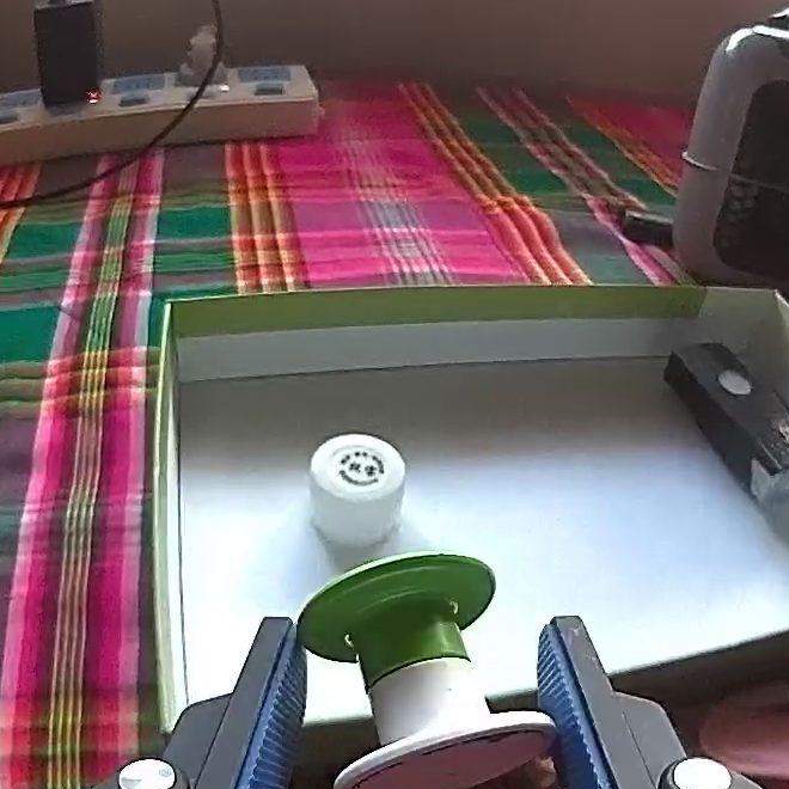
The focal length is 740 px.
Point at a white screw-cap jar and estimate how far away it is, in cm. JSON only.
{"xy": [356, 483], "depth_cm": 20.2}
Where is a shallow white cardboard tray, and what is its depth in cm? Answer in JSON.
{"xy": [231, 546], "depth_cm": 20.3}
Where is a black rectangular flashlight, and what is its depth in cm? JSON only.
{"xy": [745, 421], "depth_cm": 23.7}
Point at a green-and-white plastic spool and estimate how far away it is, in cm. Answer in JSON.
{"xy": [422, 666], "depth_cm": 10.4}
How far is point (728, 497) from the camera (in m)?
0.240
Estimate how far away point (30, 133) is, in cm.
36.1
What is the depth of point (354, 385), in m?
0.256
